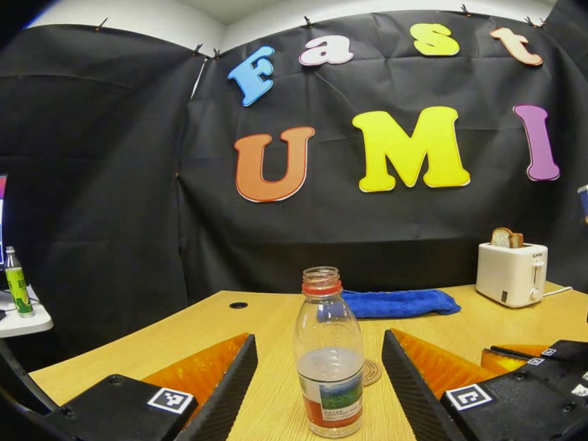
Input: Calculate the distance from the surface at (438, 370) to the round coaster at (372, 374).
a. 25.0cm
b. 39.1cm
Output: a
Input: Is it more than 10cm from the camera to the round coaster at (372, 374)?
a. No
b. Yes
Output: b
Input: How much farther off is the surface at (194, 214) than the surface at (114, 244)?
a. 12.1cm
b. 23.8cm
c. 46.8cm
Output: b
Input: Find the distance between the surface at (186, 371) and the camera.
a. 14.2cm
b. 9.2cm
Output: b
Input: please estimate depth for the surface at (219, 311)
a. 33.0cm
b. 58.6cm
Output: b
